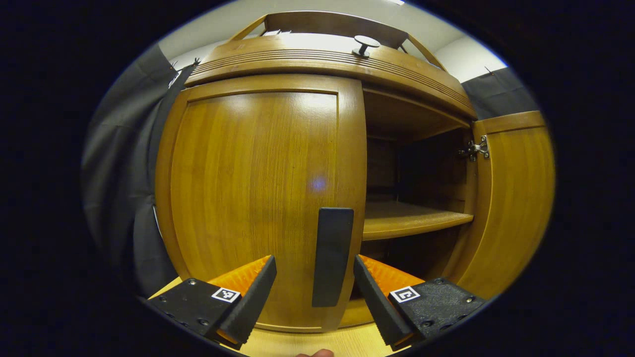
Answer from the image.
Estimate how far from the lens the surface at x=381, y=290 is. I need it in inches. The surface at x=381, y=290 sits about 2.9 inches away.
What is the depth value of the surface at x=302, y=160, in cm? Depth: 16.1 centimetres.
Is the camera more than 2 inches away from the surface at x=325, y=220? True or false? true
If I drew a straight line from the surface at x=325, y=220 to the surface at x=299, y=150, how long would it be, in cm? That's roughly 8.3 centimetres.
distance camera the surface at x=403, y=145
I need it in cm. I'd estimate 47.5 centimetres.
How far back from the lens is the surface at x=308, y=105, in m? That's 0.160 metres.
